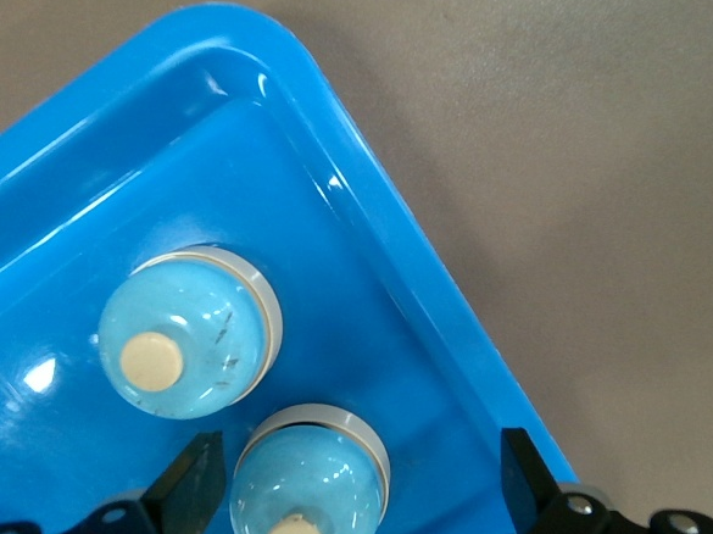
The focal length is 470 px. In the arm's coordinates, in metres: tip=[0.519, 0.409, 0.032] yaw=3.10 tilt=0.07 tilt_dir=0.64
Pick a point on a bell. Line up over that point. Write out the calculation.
Bell: at (311, 490)
Where the gripper would land: (370, 395)
Error right in the image ≈ -0.018 m
Error up in the image ≈ -0.020 m
Image right, in the arm's axes = (cos(yaw), sin(yaw)) = (cos(3.10), sin(3.10)) = (-0.999, 0.042)
Image up, in the arm's axes = (-sin(yaw), cos(yaw)) = (-0.042, -0.999)
Move = error right × image right + error up × image up = -0.018 × (-0.999, 0.042) + (-0.020) × (-0.042, -0.999) = (0.019, 0.019) m
New position = tip + move = (0.519, 0.409) + (0.019, 0.019) = (0.538, 0.428) m
Distance to move = √(0.019² + 0.019²) = 0.027 m
Lined up to begin with (within 0.02 m)? 0.027 ≥ 0.02, so no
